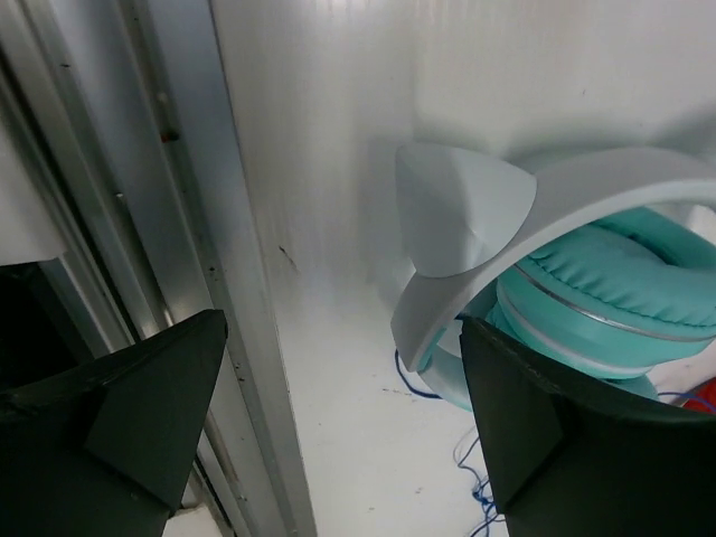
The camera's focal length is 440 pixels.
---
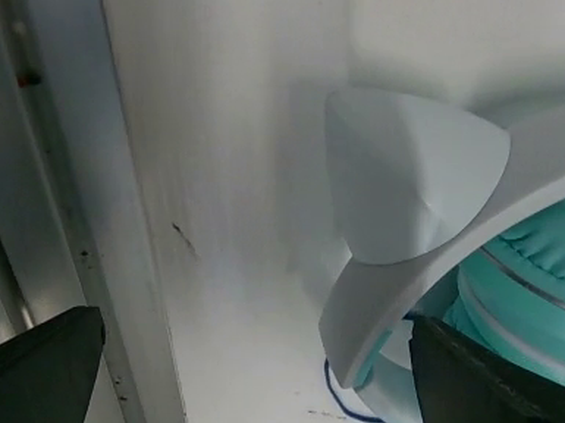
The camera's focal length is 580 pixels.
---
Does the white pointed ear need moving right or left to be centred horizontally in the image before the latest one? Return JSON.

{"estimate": "left"}

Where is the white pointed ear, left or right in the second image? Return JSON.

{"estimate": "right"}

